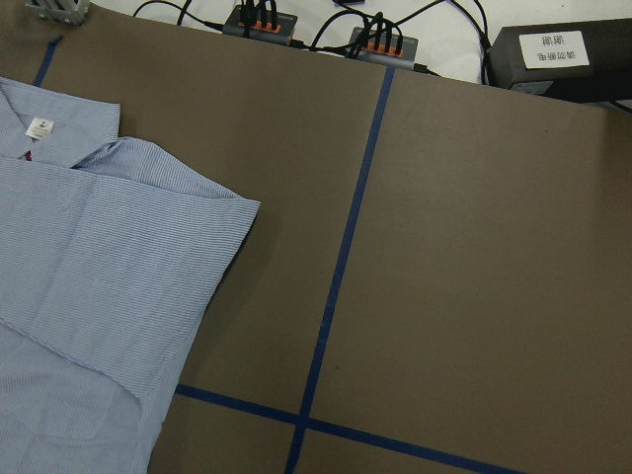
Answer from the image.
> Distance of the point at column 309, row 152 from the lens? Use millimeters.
510 millimeters
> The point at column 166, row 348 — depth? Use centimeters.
44.8 centimeters
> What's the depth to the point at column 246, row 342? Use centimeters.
46.2 centimeters
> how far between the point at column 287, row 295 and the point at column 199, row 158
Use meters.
0.184 meters
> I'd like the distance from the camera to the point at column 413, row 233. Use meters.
0.485 meters
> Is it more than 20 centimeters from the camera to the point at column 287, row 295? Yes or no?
yes
